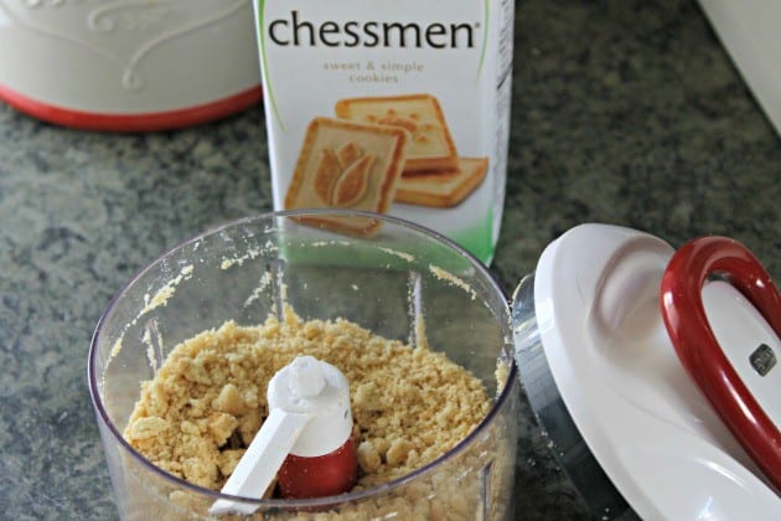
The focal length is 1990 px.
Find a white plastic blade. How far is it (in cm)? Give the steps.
Pixel: (260, 460)
Edges: (215, 515), (295, 413)
Apparent size = √((295 - 215)² + (515 - 413)²) = 130 px
True size ≈ 3.7 cm
Distance from the camera = focal length × true size / apparent size = 1990 × 3.7 / 130 = 56.6 cm
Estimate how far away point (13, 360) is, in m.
0.69
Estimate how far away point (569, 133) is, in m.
0.79
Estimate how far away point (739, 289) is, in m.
0.61
